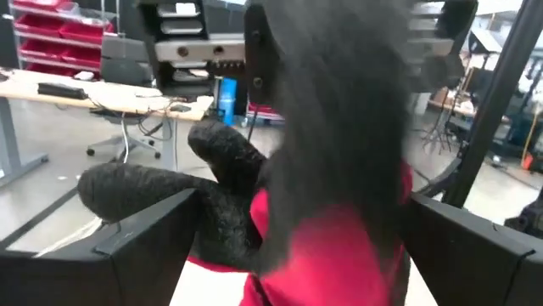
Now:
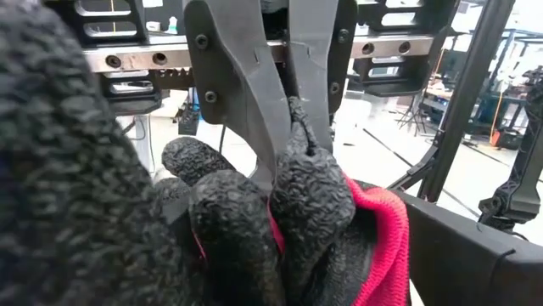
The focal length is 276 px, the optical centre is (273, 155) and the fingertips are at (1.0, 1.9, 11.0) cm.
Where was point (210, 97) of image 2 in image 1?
[259, 82]
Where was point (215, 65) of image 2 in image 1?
[265, 56]
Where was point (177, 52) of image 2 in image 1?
[234, 45]
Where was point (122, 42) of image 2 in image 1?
[189, 37]
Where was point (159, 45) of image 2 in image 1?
[217, 40]
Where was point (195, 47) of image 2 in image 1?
[251, 40]
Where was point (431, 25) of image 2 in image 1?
[452, 30]
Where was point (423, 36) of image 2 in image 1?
[445, 40]
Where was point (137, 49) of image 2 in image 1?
[201, 42]
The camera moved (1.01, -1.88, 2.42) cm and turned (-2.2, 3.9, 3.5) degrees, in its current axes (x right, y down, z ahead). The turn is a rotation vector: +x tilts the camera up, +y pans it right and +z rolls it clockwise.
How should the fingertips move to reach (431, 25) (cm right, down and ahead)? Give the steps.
Same point in image 1: (452, 30)
Lens distortion: small
Corrected for the turn = (452, 30) rotated by (2.2, -3.9, -3.5) degrees = (421, 12)
Parallax in y = 12 − 25 = -13 px
Pixels from centre = 12 − 155 = -143 px
Depth = (focal length × move down − pixels from centre × move ahead) / parallax = (276 × (-1.88) − (-143) × 2.42) / (-13) = (-518.88 − (-346.06)) / (-13) = -172.82 / (-13) = 13.3 cm
Right of the camera ≈ 7.7 cm
Down from the camera ≈ -6.4 cm
Offset = (right, down, depth) − fingertips = (7.7, -6.4, 13.3) − (1.0, 1.9, 11.0) = (6.7, -8.3, 2.3) cm
Between the fingers? no
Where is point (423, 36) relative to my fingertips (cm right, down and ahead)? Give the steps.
Same point in image 1: (445, 40)
Lens distortion: small
Corrected for the turn = (445, 40) rotated by (2.2, -3.9, -3.5) degrees = (415, 22)
Parallax in y = 22 − 36 = -14 px
Pixels from centre = 22 − 155 = -133 px
Depth = (focal length × move down − pixels from centre × move ahead) / parallax = (276 × (-1.88) − (-133) × 2.42) / (-14) = (-518.88 − (-321.86)) / (-14) = -197.02 / (-14) = 14.1 cm
Right of the camera = (x − centre x) × depth / focal length = (423 − 273) × 14.1 / 276 = 7.7 cm
Down from the camera = (y − centre y) × depth / focal length = (36 − 155) × 14.1 / 276 = -6.1 cm
Offset = (right, down, depth) − fingertips = (7.7, -6.1, 14.1) − (1.0, 1.9, 11.0) = (6.7, -8.0, 3.1) cm
Between the fingers? no
